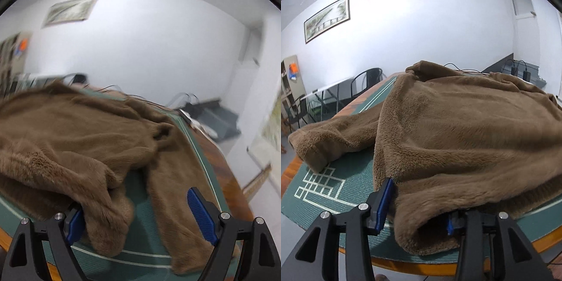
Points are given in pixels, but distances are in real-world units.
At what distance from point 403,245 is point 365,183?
0.08 metres

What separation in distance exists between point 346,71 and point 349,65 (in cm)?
12.9

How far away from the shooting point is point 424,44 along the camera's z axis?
1.65 meters

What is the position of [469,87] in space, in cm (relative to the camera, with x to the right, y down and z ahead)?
(14.4, -15.9, 35.7)

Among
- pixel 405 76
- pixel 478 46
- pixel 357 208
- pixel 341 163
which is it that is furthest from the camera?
pixel 478 46

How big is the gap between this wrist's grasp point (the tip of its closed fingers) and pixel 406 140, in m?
0.05

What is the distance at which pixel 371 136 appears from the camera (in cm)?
17.1

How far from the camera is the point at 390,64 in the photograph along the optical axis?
73.59 inches

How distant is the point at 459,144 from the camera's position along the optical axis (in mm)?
149

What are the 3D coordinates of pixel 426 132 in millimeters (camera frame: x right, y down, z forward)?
(7, -10, 170)

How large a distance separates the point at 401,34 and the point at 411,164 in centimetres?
220.4

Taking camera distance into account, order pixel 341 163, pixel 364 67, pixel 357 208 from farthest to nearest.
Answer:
pixel 364 67
pixel 341 163
pixel 357 208

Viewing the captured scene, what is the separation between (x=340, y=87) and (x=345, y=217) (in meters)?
2.63

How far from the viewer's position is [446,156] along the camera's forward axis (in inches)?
4.69

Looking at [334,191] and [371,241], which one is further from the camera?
[334,191]

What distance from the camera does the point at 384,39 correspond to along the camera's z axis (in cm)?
159.3

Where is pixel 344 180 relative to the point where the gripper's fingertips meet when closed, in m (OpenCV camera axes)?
(-0.081, 0.004, 0.001)

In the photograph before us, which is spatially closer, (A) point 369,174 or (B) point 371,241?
(B) point 371,241

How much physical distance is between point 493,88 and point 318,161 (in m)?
0.47

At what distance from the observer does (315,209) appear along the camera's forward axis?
0.307ft

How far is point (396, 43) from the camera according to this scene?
1.65 metres

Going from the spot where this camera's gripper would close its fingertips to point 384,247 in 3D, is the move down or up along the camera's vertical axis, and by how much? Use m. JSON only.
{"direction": "down", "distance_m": 0.043}

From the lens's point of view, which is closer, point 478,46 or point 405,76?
point 405,76

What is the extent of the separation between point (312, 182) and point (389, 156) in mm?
114

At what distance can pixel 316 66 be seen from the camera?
68.59 inches

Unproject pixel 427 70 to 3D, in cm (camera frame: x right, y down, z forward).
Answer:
(2.2, -22.4, 38.5)

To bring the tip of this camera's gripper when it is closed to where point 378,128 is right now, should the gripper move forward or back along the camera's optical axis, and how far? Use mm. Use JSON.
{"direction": "forward", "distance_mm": 27}
